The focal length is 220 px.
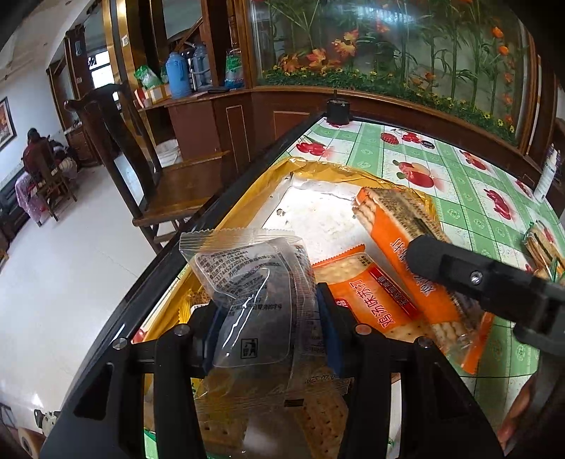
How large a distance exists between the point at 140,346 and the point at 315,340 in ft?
0.253

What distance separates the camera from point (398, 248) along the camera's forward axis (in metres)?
0.105

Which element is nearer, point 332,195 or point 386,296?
point 386,296

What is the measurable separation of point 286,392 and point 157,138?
2079 millimetres

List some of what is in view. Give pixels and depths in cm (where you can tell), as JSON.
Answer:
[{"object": "clear-wrapped cracker pack", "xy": [247, 282]}, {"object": "wooden chair", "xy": [141, 170], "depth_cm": 73.9}, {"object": "wrapped snack", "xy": [542, 244]}, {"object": "black cup", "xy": [337, 109], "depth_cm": 44.4}, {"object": "green fruit-print cloth", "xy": [441, 170], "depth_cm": 31.0}, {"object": "shallow yellow-rimmed tray", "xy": [247, 201], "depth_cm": 19.8}]

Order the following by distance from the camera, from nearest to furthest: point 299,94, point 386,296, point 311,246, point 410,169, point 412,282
1. point 412,282
2. point 386,296
3. point 311,246
4. point 410,169
5. point 299,94

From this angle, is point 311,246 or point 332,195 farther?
point 332,195

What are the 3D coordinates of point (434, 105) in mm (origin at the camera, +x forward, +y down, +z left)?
(770, -672, -865)

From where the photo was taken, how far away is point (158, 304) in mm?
164

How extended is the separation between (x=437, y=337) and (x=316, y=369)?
0.219 ft

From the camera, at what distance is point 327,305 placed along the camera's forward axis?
0.091m

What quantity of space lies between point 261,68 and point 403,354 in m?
1.446

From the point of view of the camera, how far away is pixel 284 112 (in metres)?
1.145

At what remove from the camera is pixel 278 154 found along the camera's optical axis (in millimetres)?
333

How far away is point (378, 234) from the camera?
118 millimetres

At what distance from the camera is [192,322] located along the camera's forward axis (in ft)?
0.268

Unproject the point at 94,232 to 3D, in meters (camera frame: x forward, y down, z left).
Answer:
(1.447, 0.005, 1.552)

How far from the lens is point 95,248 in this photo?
4.269 ft
